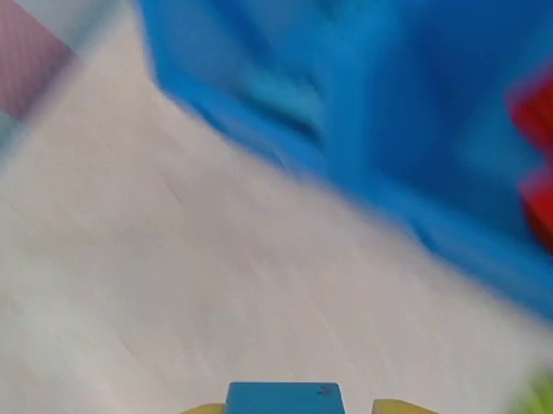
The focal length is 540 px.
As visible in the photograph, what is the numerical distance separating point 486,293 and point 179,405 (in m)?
0.181

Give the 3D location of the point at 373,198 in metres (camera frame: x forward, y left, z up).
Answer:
(0.244, -0.044, 0.004)

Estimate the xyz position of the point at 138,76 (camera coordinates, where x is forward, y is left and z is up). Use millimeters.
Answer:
(440, 111, 104)

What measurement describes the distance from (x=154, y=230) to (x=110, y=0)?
0.978 feet

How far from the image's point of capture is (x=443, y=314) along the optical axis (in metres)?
0.264

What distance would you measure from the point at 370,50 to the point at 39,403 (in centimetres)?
30.8

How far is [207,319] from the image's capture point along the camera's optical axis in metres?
0.323

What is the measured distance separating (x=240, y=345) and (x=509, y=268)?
0.526 ft

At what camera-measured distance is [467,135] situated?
0.958 feet

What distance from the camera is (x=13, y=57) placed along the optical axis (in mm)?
510

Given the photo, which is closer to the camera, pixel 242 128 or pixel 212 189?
pixel 242 128

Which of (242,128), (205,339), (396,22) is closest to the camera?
(396,22)

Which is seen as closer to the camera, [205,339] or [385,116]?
[385,116]

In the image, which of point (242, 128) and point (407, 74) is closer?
point (407, 74)

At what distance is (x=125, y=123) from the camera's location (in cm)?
42.4

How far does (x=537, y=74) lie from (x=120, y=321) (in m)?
0.289

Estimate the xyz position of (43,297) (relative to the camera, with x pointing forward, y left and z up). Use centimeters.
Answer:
(39.0, 16.8, -6.6)

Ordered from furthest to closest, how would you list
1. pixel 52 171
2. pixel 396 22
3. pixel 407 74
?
pixel 52 171 → pixel 407 74 → pixel 396 22

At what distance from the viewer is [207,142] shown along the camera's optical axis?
1.241ft

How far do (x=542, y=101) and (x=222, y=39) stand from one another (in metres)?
0.192

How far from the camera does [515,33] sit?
287 mm

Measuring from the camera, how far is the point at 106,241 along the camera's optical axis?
0.384m

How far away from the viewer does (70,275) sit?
0.387m
